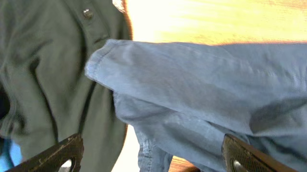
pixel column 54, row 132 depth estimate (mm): 207
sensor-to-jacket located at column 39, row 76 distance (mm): 202
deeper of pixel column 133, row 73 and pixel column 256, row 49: pixel column 256, row 49
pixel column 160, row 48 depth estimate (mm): 194
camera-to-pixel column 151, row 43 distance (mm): 195
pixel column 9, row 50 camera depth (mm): 204
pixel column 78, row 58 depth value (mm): 209
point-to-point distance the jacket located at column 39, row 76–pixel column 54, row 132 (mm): 78
